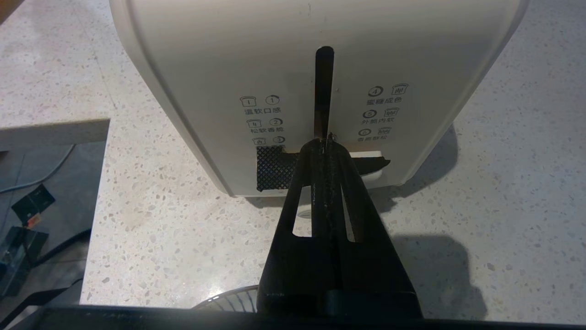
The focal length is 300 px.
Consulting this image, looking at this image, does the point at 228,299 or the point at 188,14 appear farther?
the point at 228,299

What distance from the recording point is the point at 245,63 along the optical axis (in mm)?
84

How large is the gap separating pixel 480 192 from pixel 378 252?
18.7cm

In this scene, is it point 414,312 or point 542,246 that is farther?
point 542,246

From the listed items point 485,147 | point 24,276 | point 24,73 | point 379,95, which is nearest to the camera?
point 379,95

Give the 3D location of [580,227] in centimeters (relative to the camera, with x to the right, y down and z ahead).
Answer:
(20.9, 4.4, 21.0)

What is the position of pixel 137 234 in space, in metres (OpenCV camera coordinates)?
(-0.118, 0.051, 0.218)

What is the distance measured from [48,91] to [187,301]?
0.232 metres

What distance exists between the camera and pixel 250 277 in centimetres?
20.5

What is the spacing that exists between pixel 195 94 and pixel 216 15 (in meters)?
0.027

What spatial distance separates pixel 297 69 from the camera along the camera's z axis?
0.085 metres

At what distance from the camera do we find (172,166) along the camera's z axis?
0.237 metres

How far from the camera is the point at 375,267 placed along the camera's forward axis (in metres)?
0.075

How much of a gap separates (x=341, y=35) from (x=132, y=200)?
0.703ft

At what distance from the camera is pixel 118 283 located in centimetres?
20.6

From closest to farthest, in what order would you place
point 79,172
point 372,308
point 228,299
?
point 372,308
point 228,299
point 79,172

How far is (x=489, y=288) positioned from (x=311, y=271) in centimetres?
18.8

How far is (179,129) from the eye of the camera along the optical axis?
113 mm

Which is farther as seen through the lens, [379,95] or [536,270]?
[536,270]

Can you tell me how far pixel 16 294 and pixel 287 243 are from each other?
1.411 m

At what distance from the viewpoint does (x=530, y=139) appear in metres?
0.236

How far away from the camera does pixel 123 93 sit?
26.2cm

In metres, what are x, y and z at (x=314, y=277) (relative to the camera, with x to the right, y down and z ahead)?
(0.005, 0.028, 0.073)
